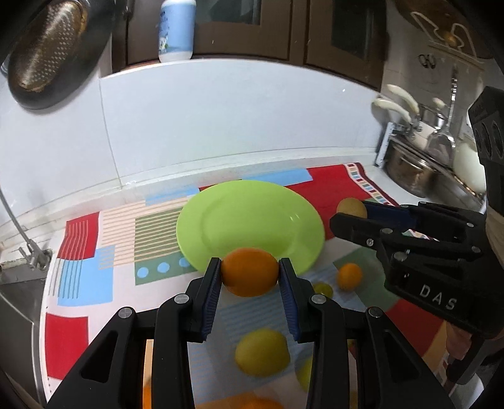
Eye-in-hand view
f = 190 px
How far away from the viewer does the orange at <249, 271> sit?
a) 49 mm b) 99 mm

b

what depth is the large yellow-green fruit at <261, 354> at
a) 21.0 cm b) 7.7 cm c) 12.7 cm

c

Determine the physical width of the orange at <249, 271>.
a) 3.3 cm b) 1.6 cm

a

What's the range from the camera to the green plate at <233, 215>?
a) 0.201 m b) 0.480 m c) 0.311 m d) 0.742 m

c

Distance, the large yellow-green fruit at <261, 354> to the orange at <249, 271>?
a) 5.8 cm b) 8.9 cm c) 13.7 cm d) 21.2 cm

b

